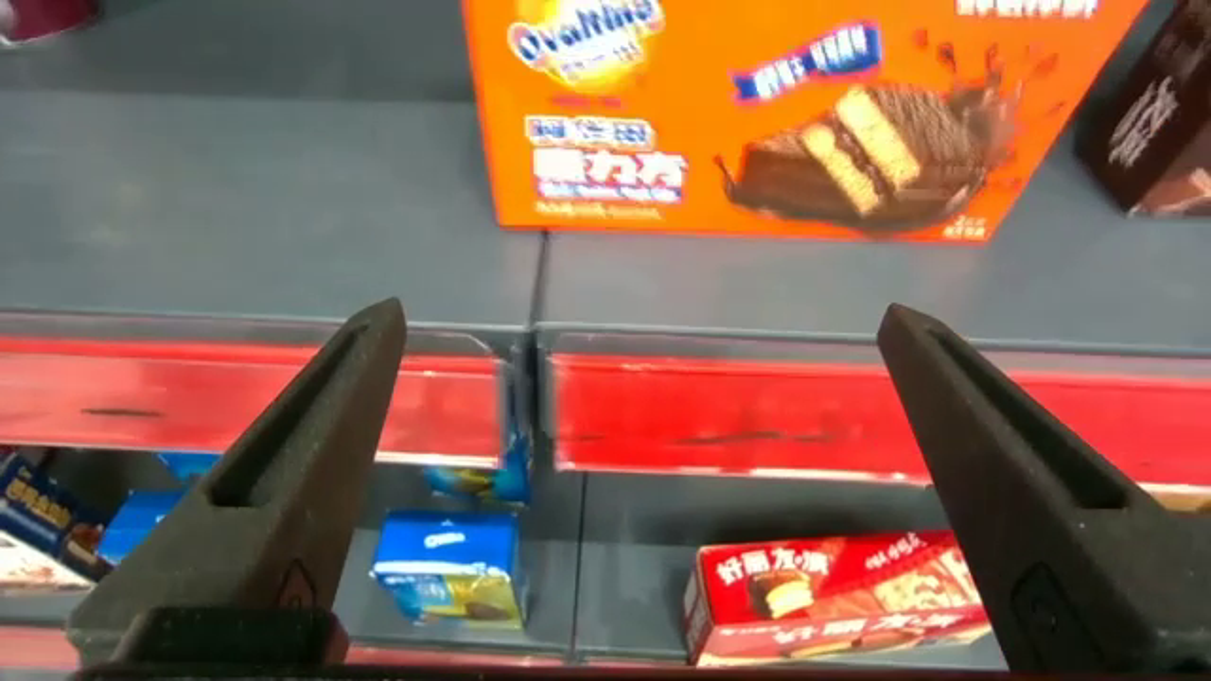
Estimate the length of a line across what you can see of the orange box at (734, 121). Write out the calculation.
Actual span ~ 16.7 cm
Endpoints: (483, 121), (1064, 121)
Span in the image = 1064 - 483 = 581 px
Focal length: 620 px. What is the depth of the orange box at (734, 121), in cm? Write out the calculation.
Depth = focal length * actual span / span in the image = 620 * 16.7 / 581 = 17.8 cm
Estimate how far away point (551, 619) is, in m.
0.496
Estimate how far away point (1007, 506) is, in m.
0.084
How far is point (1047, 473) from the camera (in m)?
0.081
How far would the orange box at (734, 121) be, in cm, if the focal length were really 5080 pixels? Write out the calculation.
Depth = focal length * actual span / span in the image = 5080 * 16.7 / 581 = 146.0 cm
